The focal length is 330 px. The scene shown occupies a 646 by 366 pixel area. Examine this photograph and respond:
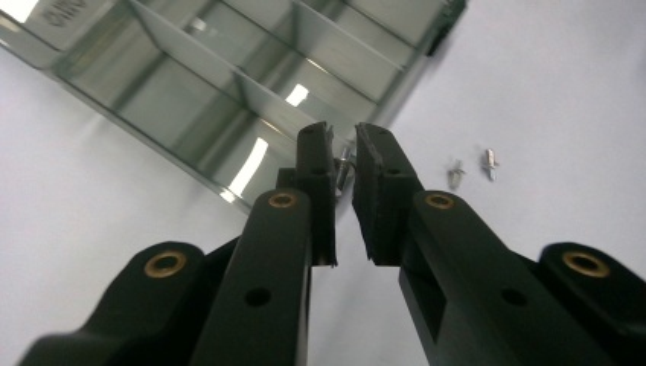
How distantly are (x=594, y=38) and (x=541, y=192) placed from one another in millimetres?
127

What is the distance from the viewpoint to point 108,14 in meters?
0.174

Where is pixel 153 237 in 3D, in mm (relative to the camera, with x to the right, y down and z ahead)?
(-90, 28, 174)

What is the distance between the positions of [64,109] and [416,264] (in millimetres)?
203

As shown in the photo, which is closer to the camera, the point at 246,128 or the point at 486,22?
the point at 246,128

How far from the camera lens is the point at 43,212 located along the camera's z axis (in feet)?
0.557

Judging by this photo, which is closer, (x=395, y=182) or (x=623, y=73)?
(x=395, y=182)

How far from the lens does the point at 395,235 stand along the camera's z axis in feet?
0.301

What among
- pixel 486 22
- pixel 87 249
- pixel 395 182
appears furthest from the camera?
pixel 486 22

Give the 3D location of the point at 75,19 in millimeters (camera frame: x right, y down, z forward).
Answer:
(-130, -86, 172)

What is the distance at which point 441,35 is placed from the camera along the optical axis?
0.189 m

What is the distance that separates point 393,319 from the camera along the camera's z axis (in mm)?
180

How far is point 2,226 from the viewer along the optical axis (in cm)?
16.6

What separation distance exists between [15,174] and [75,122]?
0.039 meters

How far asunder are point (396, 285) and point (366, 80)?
0.117 m

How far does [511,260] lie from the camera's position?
0.063 metres

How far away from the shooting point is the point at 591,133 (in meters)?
0.219
